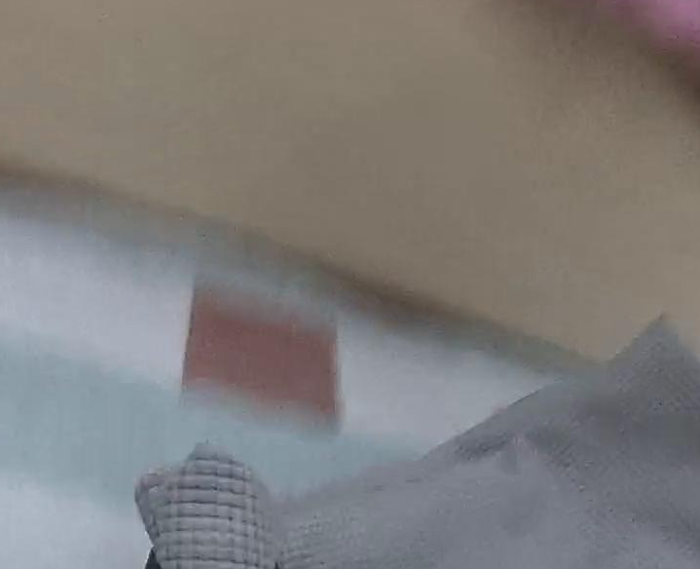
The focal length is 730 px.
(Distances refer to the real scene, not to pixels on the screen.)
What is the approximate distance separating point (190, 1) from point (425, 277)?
17.7 cm

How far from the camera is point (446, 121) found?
32.8 cm

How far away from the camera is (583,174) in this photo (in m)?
0.346

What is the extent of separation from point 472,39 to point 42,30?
7.28 inches

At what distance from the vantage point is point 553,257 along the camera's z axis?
1.222ft

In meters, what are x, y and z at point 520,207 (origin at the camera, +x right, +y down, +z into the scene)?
(0.085, -0.040, 0.355)

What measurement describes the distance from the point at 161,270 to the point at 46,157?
0.255 ft

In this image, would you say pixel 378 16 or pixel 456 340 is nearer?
pixel 378 16

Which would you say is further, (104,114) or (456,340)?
(456,340)

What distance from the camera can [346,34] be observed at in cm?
30.3

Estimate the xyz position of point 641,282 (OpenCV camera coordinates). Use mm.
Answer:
(162, -7, 383)

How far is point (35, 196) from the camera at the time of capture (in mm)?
329

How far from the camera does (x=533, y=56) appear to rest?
313 millimetres

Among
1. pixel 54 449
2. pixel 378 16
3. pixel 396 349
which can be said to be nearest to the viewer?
pixel 54 449

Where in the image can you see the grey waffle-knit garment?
(585, 511)

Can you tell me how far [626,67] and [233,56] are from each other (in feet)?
0.588

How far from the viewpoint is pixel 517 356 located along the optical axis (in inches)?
15.93

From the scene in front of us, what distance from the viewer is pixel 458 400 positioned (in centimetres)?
35.1
